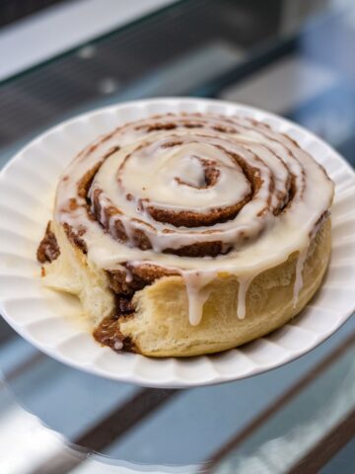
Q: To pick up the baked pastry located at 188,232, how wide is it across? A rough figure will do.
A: 120 millimetres
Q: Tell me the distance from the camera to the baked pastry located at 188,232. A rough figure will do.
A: 474 millimetres
